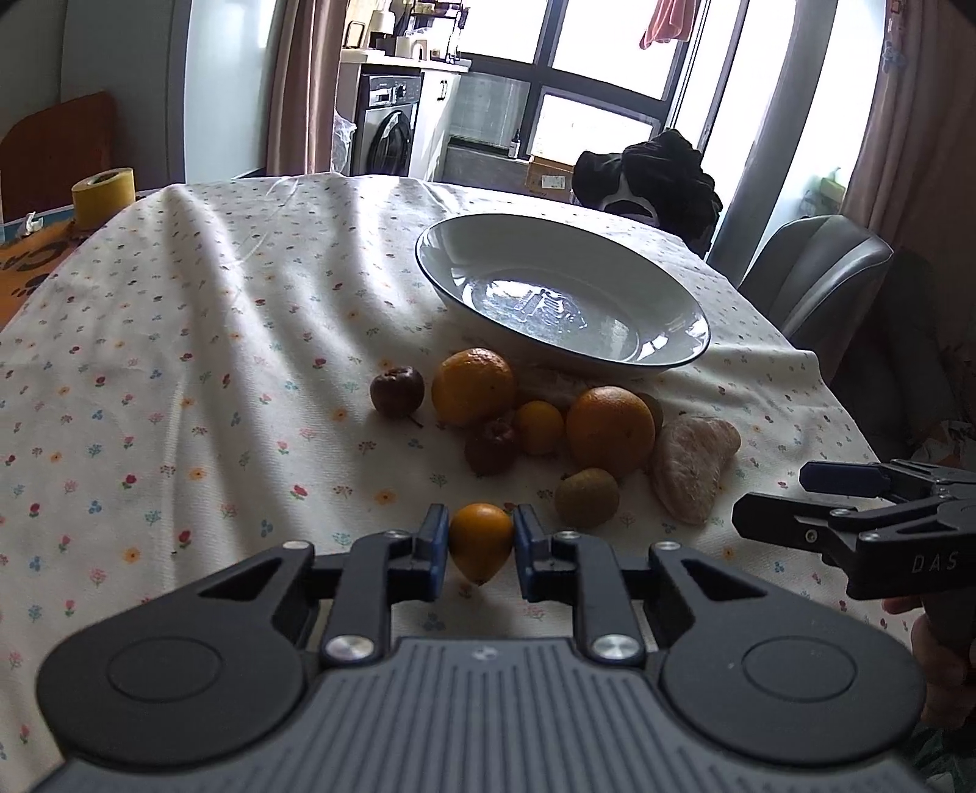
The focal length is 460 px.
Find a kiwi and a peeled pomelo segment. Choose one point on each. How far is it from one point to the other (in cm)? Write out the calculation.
Kiwi: at (587, 497), depth ~ 18.1 cm
Peeled pomelo segment: at (692, 467), depth ~ 20.8 cm
Gap across the image ~ 6.2 cm
Depth gap = 20.8 - 18.1 = 2.7 cm
Total distance = sqrt(gap across the image**2 + depth gap**2) = sqrt(6.2**2 + 2.7**2) = 6.8 cm
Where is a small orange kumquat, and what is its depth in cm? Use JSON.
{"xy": [479, 537], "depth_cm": 12.7}
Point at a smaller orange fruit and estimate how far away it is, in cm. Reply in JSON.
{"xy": [537, 427], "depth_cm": 20.5}
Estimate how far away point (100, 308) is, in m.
0.230
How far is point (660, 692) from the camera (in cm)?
5.0
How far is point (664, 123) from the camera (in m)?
2.196
